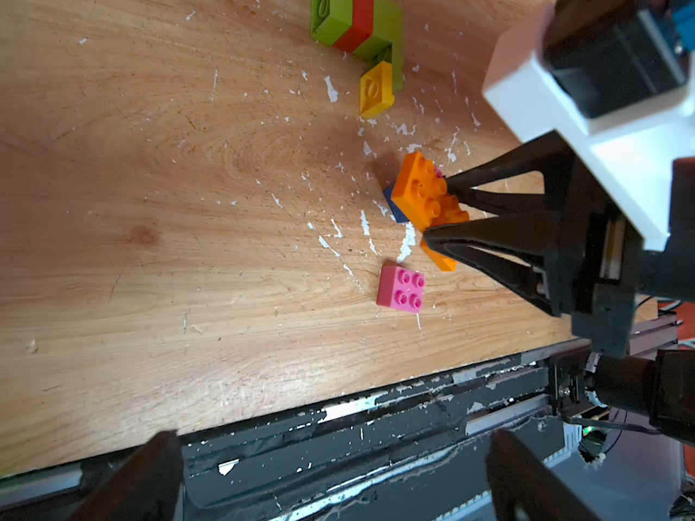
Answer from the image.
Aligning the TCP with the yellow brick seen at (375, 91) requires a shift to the right.
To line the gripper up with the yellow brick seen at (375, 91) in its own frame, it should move 0.036 metres right and 0.057 metres up.
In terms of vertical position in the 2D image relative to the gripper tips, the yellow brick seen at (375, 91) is further up.
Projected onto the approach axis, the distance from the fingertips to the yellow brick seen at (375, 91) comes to 0.252 metres.
